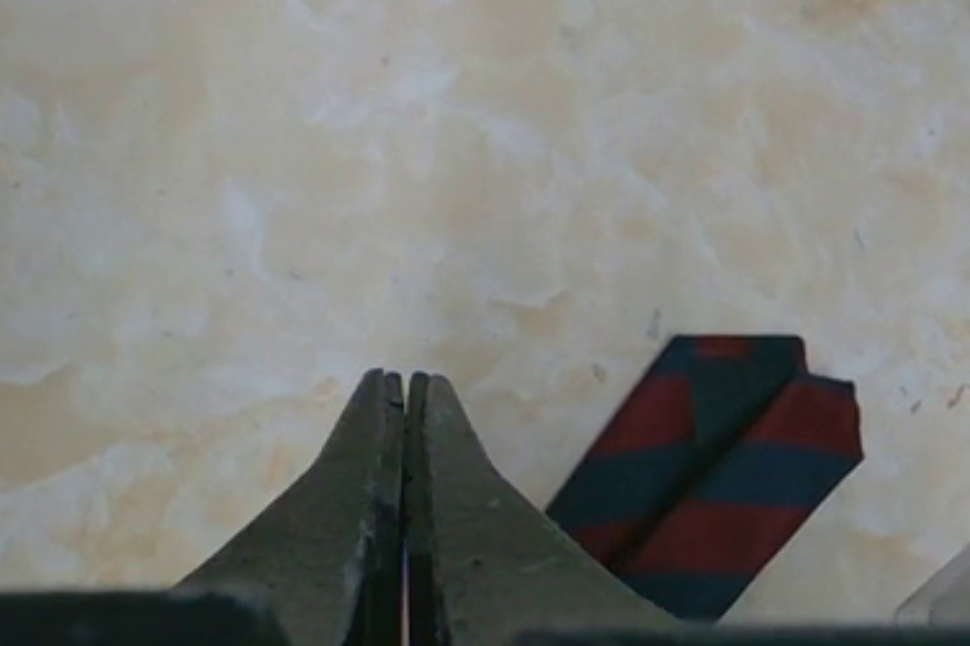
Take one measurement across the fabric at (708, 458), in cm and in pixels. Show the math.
Real span ~ 6.5 cm
Opposite edges: (633, 391), (792, 534)
Apparent span = sqrt((792 - 633)**2 + (534 - 391)**2) = 214 px
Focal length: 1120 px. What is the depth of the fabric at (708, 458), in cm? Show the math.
Depth = focal length * real span / apparent span = 1120 * 6.5 / 214 = 34.0 cm
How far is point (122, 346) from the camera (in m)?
0.295
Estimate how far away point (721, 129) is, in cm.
37.5
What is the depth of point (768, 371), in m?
0.361
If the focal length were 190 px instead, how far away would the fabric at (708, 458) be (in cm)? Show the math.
Depth = focal length * real span / apparent span = 190 * 6.5 / 214 = 5.8 cm
